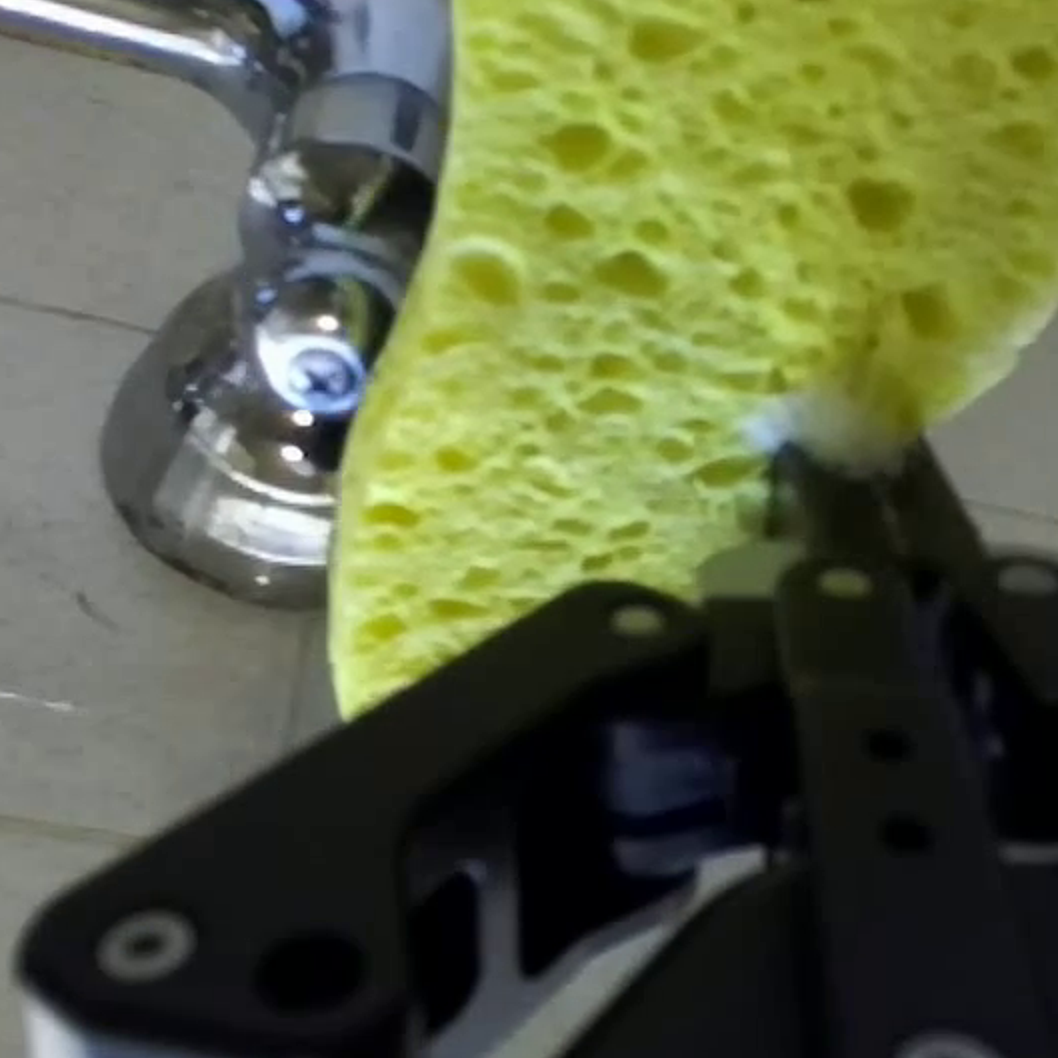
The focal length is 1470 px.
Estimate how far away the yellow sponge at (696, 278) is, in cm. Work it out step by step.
True size ≈ 6.1 cm
Edge pixels: (424, 248), (1050, 317)
Size in pixels = √((1050 - 424)² + (317 - 248)²) = 630 px
Depth = focal length × true size / size in pixels = 1470 × 6.1 / 630 = 14.2 cm
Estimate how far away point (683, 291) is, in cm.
14.3
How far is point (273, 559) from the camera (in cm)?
25.4
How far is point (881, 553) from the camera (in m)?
0.136
